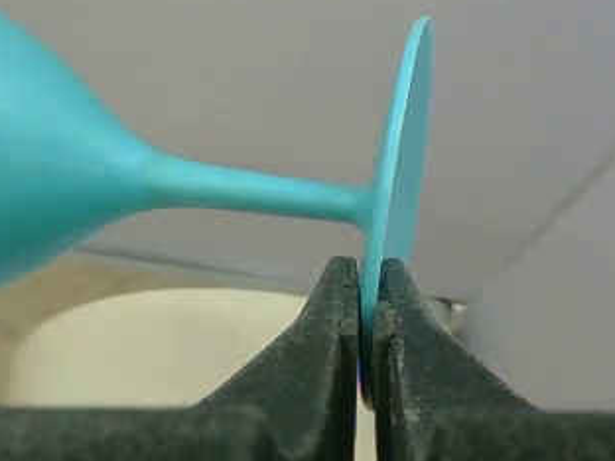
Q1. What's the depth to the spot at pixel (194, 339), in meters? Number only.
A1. 0.407

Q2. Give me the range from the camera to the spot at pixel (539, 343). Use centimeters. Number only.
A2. 68.4

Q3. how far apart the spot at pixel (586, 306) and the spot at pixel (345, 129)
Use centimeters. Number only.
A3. 24.7

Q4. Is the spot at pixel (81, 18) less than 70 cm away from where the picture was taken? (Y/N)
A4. Y

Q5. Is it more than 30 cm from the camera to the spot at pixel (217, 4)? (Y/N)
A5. Y

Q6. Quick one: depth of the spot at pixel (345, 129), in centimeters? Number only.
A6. 59.3

